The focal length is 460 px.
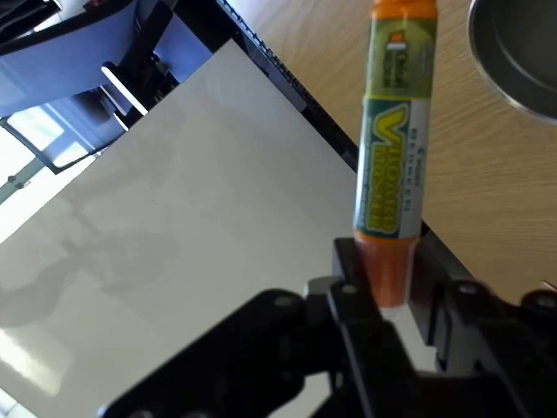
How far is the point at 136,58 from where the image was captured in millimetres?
1347

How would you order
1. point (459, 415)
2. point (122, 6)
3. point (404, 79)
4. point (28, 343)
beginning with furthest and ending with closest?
1. point (122, 6)
2. point (28, 343)
3. point (404, 79)
4. point (459, 415)

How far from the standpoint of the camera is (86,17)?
1.29m

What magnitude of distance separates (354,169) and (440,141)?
0.39m

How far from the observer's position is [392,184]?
144mm

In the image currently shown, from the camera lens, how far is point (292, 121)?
34.17 inches

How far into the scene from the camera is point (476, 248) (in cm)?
64.2

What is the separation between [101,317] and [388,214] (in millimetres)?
714

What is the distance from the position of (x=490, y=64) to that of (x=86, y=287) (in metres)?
0.70

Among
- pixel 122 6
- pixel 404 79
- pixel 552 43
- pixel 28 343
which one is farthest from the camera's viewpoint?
pixel 122 6

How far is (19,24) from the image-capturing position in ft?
7.99

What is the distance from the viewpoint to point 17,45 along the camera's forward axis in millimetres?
1232

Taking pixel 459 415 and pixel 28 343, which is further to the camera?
pixel 28 343

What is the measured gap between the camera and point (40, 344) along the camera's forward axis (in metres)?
0.74

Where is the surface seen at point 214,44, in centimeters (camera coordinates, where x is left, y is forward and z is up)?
(18.8, 139.2, 48.7)

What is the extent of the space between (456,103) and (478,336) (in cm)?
38.7

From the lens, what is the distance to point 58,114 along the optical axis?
3314mm

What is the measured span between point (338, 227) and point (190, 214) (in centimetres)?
27.5

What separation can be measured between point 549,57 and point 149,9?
136.7 cm

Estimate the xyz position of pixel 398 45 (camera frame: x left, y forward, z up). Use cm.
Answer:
(-3.5, 13.4, 4.8)

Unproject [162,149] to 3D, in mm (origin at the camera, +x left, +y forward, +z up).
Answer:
(198, 805, 102)

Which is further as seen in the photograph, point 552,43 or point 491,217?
point 491,217

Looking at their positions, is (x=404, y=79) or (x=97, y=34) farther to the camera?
(x=97, y=34)
